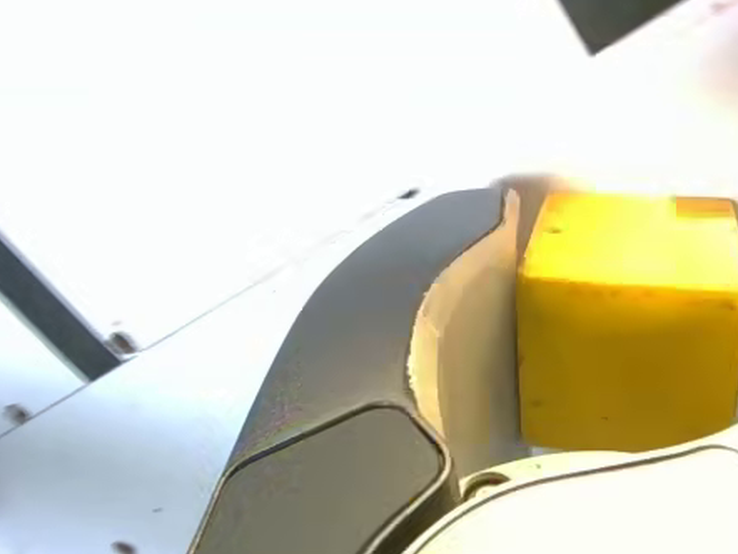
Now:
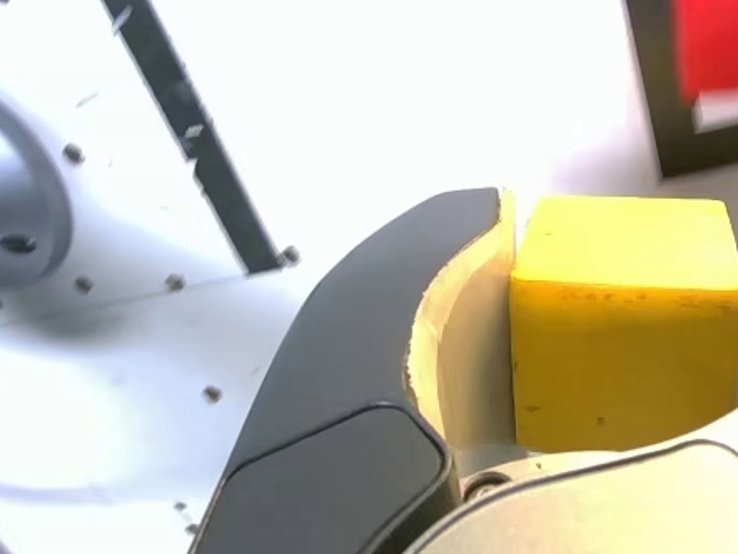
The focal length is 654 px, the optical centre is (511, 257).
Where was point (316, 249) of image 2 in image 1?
[147, 325]
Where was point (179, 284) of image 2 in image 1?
[21, 414]
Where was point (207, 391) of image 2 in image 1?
[118, 546]
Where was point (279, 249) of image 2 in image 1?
[105, 337]
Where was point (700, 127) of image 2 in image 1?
out of view
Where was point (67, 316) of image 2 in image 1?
out of view
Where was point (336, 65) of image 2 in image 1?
[42, 33]
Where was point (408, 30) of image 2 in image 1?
out of view
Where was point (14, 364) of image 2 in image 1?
out of view
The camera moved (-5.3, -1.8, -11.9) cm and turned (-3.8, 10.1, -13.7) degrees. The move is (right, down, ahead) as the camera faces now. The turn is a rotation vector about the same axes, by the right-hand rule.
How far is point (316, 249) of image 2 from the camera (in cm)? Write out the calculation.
Same point in image 1: (147, 325)
Lens distortion: small
Without the rotation = (147, 325) rotated by (3.8, -10.1, 13.7) degrees = (-23, 173)
Disparity in x = -23 - 316 = -339 px
Pixels from centre = -23 - 511 = -534 px
Depth = (focal length * move right - pixels from centre * move ahead) / disparity = (654 * (-5.3) - (-534) * (-11.9)) / (-339) = (-3466.2 - 6354.6) / (-339) = -9820.8 / (-339) = 29.0 cm
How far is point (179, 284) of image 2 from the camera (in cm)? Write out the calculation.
Same point in image 1: (21, 414)
Lens distortion: small
Without the rotation = (21, 414) rotated by (3.8, -10.1, 13.7) degrees = (-206, 238)
Disparity in x = -206 - 179 = -385 px
Pixels from centre = -206 - 511 = -717 px
Depth = (focal length * move right - pixels from centre * move ahead) / disparity = (654 * (-5.3) - (-717) * (-11.9)) / (-385) = (-3466.2 - 8532.3) / (-385) = -11998.5 / (-385) = 31.2 cm
